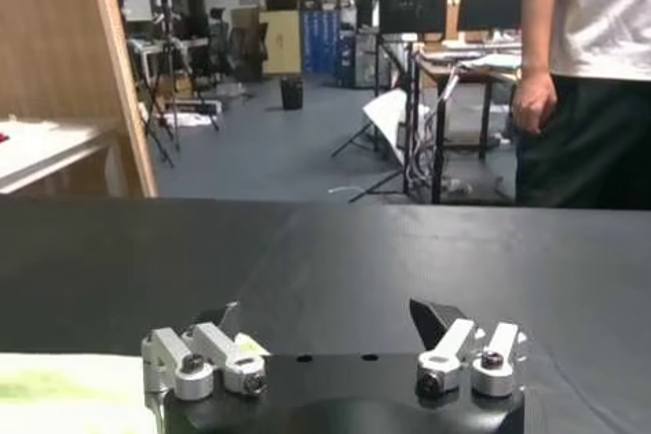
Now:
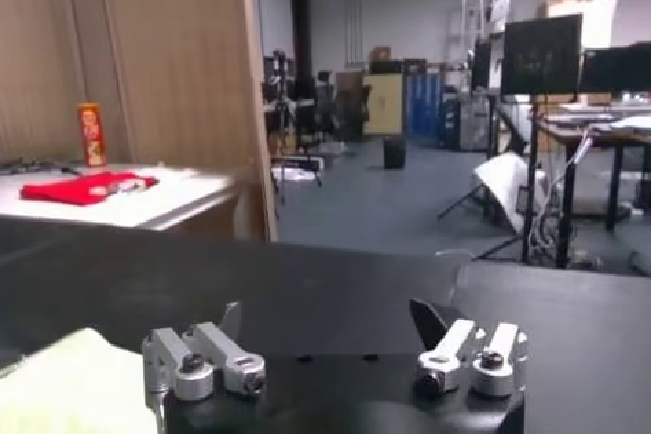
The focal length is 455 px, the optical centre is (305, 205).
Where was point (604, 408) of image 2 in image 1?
[369, 324]
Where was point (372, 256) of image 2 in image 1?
[211, 204]
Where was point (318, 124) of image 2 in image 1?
[214, 65]
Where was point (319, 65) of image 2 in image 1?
[212, 1]
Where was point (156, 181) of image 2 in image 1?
[4, 137]
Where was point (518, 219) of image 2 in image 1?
[400, 154]
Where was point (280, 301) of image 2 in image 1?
[107, 256]
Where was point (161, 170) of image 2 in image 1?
[13, 124]
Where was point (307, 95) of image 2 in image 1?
[201, 34]
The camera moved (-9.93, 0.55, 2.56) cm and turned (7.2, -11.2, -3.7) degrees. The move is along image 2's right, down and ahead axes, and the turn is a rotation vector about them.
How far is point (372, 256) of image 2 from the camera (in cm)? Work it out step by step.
Match in image 1: (211, 204)
Lens distortion: small
With the camera's turn undone = (211, 204) rotated by (-7.2, 11.2, 3.7) degrees = (299, 258)
Shift in x = 299 - 372 = -73 px
Pixels from centre = 299 - 305 = -6 px
Depth = (focal length * move right - pixels from centre * move ahead) / shift = (455 * (-9.93) - (-6) * 2.56) / (-73) = (-4518.15 - (-15.36)) / (-73) = -4502.79 / (-73) = 61.7 cm
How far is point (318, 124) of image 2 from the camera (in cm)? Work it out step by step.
Match in image 1: (214, 65)
Lens distortion: small
With the camera's turn undone = (214, 65) rotated by (-7.2, 11.2, 3.7) degrees = (312, 125)
Shift in x = 312 - 318 = -6 px, too small to triangulate
Depth: about 666.9 cm
